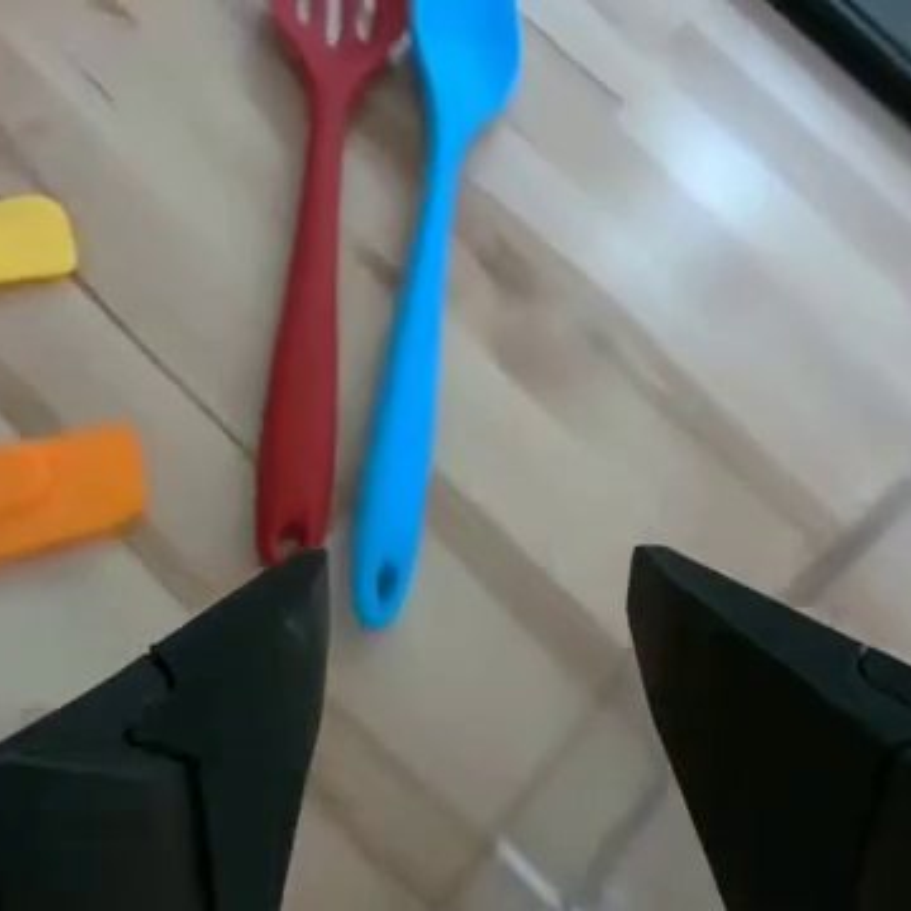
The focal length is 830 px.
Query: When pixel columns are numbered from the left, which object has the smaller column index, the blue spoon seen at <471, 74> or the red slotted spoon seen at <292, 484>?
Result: the red slotted spoon
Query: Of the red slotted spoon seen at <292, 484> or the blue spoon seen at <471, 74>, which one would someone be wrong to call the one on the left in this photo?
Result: the blue spoon
